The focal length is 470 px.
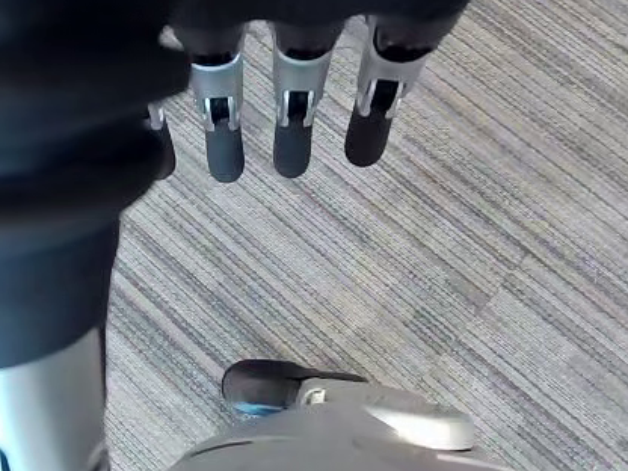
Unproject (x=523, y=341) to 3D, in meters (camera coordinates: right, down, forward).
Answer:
(0.225, 0.118, 0.563)

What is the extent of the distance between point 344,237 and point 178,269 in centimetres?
20.0

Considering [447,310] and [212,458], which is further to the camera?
[447,310]

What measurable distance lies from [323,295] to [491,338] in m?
0.187

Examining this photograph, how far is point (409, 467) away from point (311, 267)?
1.394ft

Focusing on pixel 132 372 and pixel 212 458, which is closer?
pixel 212 458

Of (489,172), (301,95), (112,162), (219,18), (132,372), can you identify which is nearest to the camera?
(112,162)

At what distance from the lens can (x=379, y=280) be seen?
0.564 metres

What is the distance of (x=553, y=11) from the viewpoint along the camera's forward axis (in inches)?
25.59

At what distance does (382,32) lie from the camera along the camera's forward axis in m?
0.122

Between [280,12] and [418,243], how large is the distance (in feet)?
1.678

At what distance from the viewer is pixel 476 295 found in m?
0.569

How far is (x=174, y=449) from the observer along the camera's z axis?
0.497 meters

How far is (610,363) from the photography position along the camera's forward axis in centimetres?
56.8

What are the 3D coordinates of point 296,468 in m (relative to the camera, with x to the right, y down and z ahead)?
(-0.005, 0.063, 0.127)

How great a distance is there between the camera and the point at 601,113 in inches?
24.59

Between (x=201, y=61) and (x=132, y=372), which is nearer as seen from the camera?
(x=201, y=61)

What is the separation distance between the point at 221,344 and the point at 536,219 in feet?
1.262

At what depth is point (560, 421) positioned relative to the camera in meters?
0.552

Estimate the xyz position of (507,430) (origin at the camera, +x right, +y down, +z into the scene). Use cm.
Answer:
(20.6, 21.2, 54.4)

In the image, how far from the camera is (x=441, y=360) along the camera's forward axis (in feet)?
1.804

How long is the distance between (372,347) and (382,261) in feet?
0.325

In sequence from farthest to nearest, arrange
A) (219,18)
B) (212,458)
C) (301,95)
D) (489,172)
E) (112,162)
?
(489,172)
(301,95)
(212,458)
(219,18)
(112,162)
